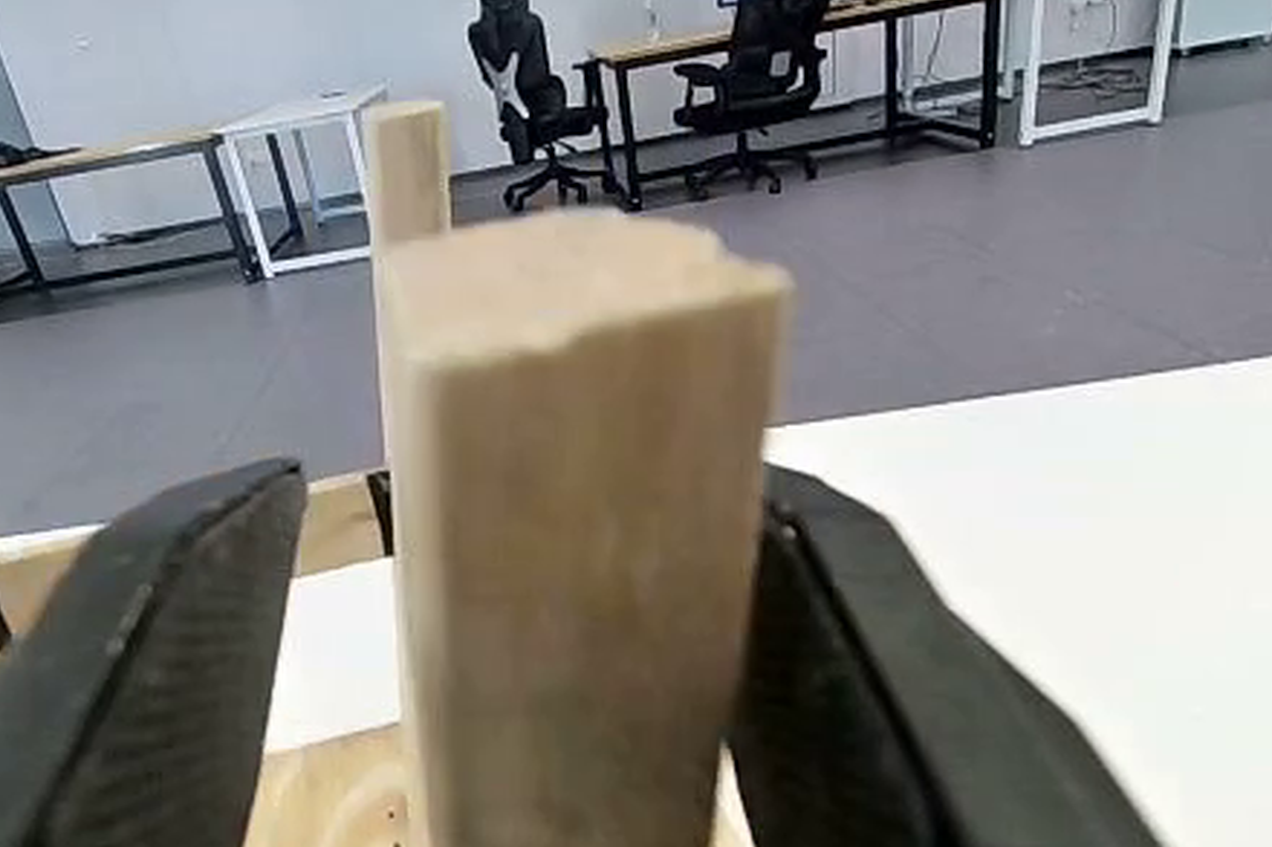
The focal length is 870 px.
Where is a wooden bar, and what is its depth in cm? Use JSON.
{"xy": [579, 368], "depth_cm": 6.2}
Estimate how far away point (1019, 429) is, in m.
0.421
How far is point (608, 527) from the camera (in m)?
0.067
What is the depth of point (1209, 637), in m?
0.297
